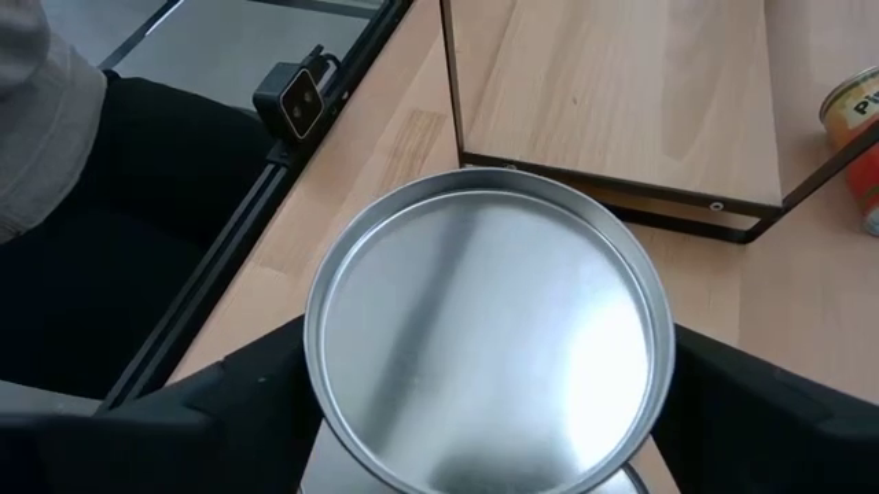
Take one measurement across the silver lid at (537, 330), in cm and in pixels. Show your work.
Actual span ≈ 6.9 cm
Endpoints: (305, 330), (672, 330)
Span in the image = 672 - 305 = 367 px
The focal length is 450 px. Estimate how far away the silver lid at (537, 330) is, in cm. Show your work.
Depth = focal length * actual span / span in the image = 450 * 6.9 / 367 = 8.5 cm
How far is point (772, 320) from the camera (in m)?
0.273
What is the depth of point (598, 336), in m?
0.084
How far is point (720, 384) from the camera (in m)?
0.069
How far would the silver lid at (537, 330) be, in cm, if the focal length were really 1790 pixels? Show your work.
Depth = focal length * actual span / span in the image = 1790 * 6.9 / 367 = 33.7 cm
